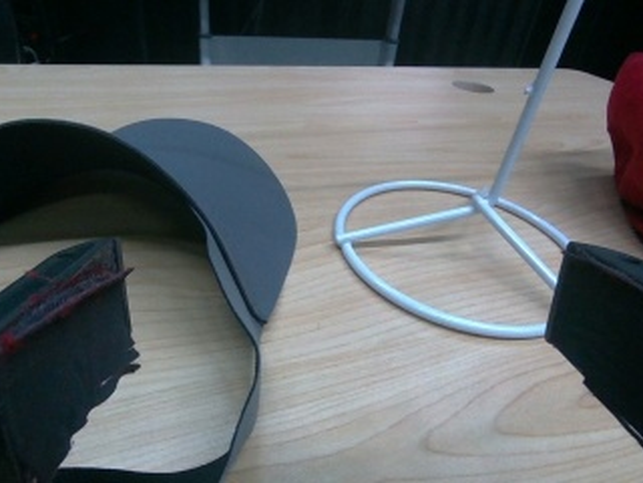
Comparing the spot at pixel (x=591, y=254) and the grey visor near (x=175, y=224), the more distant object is the grey visor near (x=175, y=224).
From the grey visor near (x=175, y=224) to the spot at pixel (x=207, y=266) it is 1.5 inches.
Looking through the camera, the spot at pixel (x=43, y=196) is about 8.4 inches away.
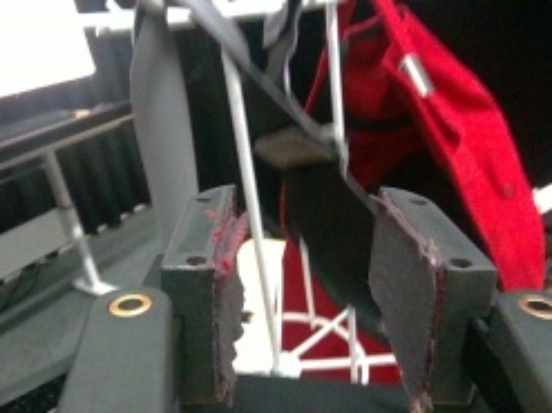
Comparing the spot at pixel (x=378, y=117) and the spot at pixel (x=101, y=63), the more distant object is the spot at pixel (x=101, y=63).
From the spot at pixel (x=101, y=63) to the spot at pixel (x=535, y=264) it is 96.6 inches.
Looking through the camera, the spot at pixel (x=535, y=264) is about 10.7 inches away.
